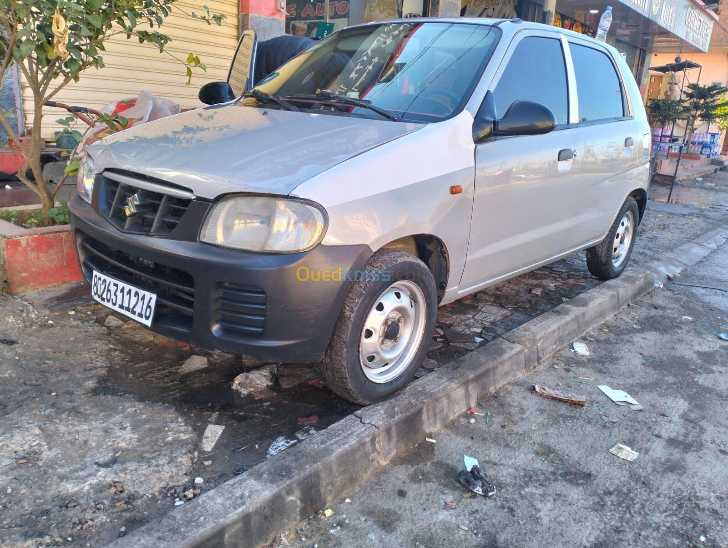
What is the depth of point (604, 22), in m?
5.879
